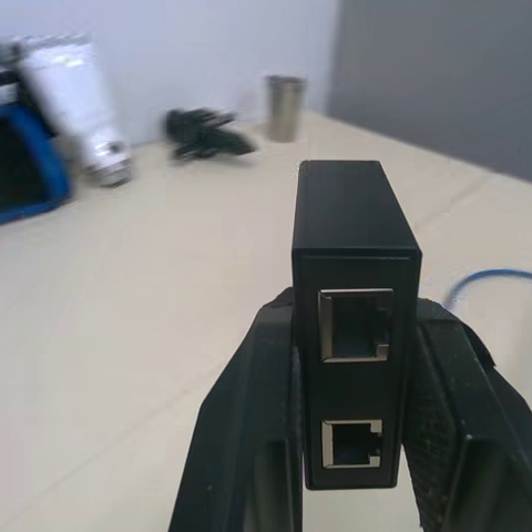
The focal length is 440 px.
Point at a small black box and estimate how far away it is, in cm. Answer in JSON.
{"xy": [356, 257], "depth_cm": 6.9}
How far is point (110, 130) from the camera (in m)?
0.513
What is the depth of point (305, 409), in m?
0.078
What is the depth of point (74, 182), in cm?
52.4
